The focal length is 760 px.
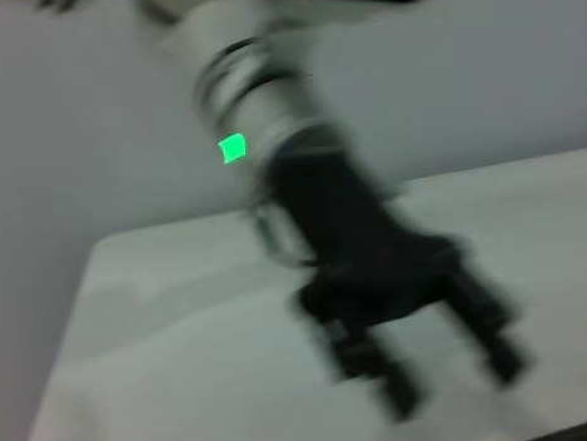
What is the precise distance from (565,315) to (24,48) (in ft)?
1.701

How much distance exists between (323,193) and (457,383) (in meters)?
0.172

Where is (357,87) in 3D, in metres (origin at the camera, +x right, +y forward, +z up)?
(0.065, 0.781, 0.136)

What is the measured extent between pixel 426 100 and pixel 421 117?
0.058 feet

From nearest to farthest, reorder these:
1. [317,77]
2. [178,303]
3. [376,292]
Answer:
[376,292] → [178,303] → [317,77]

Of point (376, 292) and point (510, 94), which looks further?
point (510, 94)

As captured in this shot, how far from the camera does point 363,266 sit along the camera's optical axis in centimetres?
33.5

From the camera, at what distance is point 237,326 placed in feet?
1.802

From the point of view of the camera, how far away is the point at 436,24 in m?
0.773

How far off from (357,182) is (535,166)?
0.516 m

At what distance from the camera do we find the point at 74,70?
719 millimetres

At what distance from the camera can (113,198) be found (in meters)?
0.771

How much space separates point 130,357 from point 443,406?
219 millimetres

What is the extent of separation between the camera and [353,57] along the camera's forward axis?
30.23 inches

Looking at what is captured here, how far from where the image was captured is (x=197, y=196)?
78.8 cm

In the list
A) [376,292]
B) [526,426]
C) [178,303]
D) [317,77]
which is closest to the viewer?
[376,292]

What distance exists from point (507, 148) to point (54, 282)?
509 millimetres

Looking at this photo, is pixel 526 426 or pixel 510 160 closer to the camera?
pixel 526 426

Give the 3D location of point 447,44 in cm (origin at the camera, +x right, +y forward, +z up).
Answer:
(15.7, 78.4, 18.0)

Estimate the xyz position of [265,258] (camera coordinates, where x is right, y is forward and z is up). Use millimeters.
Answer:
(-24, 659, -33)

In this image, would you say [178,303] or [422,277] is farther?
[178,303]

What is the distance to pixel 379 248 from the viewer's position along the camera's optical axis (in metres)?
0.339

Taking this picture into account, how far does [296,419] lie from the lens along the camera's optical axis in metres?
0.438
